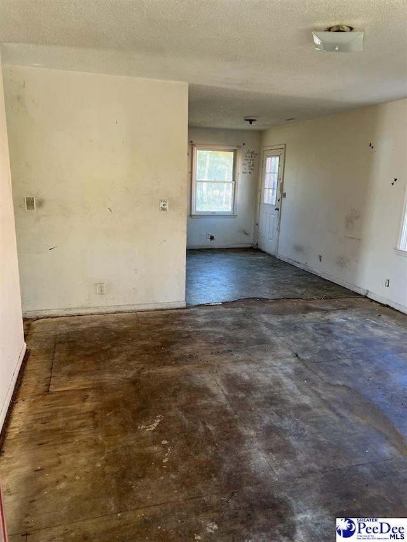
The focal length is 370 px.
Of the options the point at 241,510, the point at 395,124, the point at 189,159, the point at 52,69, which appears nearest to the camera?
the point at 241,510

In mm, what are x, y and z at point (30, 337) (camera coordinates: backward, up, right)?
(-3469, -618, -1613)

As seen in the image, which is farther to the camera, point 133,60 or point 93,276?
point 93,276

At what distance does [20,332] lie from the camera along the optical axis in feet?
9.83

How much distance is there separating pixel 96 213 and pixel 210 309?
1.66 m

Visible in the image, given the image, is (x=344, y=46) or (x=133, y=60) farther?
(x=133, y=60)

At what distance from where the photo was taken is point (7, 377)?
97.7 inches

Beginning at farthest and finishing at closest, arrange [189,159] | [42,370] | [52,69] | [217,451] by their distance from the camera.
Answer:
[189,159], [52,69], [42,370], [217,451]

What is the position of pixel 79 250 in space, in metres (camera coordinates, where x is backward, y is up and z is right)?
(-3.91, 0.22, -1.31)

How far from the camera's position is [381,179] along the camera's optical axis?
4.66 metres

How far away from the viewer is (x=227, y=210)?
7910mm

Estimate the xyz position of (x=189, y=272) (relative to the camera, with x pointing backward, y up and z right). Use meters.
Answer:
(-5.90, -0.03, -0.22)

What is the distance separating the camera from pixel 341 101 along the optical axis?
4.53 meters

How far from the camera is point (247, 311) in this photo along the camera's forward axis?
4.31 meters

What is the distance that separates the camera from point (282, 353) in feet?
10.9

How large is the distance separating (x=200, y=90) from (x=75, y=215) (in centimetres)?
193

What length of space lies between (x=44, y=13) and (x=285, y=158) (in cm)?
525

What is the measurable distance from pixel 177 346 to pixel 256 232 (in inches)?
203

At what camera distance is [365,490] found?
1.88 metres

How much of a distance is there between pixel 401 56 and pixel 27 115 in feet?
10.7

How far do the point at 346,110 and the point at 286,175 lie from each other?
1.84 metres

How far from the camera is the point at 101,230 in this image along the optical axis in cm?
394

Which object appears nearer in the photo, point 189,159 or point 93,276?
point 93,276
